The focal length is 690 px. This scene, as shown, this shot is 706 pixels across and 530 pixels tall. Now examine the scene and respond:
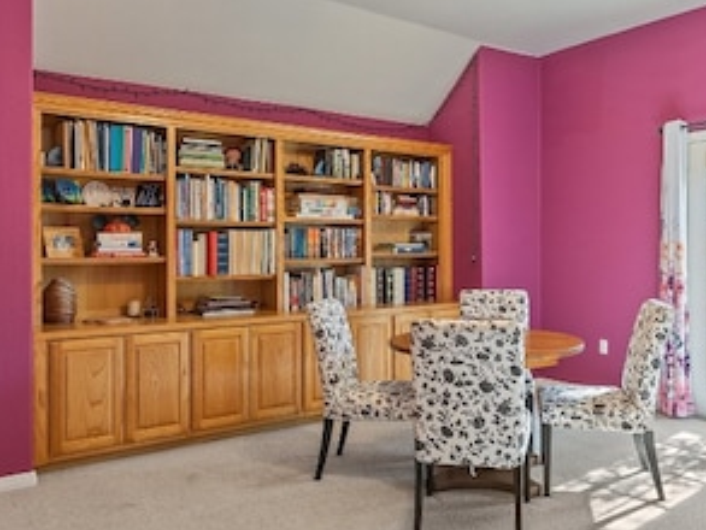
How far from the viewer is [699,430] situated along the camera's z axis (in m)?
4.29

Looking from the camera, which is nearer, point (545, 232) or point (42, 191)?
point (42, 191)

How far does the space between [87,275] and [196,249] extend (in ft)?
2.20

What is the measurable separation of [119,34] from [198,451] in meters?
2.54

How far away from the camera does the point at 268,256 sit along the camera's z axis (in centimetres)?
486

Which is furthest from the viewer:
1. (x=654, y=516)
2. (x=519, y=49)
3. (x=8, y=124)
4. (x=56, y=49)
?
(x=519, y=49)

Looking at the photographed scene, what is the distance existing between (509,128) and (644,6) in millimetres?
1412

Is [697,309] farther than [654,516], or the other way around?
[697,309]

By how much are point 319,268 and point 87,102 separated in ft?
6.30

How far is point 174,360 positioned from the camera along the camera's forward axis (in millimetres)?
4293

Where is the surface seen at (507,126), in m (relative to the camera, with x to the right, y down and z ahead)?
(1.28, -1.13, 5.54)

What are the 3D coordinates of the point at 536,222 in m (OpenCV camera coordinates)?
(1.56, -0.36, 5.70)

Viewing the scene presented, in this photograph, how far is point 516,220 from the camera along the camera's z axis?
5586 millimetres

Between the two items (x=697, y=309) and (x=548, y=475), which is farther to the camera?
(x=697, y=309)

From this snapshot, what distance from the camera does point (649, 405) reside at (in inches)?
124

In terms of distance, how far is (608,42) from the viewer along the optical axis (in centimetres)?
511

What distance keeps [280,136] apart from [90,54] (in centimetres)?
127

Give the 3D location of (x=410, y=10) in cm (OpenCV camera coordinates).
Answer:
(41, -174, 469)

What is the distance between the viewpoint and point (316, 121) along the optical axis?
540 centimetres

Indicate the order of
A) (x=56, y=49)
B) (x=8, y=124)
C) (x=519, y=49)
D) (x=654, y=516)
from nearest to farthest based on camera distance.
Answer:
(x=654, y=516) < (x=8, y=124) < (x=56, y=49) < (x=519, y=49)

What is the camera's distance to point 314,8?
455 centimetres

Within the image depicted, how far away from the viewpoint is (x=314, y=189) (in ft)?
17.6

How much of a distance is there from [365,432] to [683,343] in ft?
7.38
